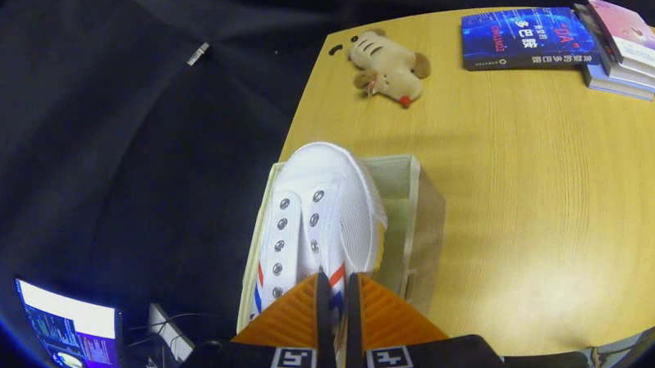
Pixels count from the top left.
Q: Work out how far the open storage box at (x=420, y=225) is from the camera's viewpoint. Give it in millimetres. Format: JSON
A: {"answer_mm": 246}
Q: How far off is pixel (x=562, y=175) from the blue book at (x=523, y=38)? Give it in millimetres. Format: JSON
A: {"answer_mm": 293}
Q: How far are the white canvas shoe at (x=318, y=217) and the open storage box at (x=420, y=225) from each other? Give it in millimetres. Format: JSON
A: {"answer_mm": 133}
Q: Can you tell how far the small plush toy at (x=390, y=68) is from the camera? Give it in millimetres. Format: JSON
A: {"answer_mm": 458}
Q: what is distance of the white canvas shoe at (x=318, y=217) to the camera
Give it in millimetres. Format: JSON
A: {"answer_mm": 156}
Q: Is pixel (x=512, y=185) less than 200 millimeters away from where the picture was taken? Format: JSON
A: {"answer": false}
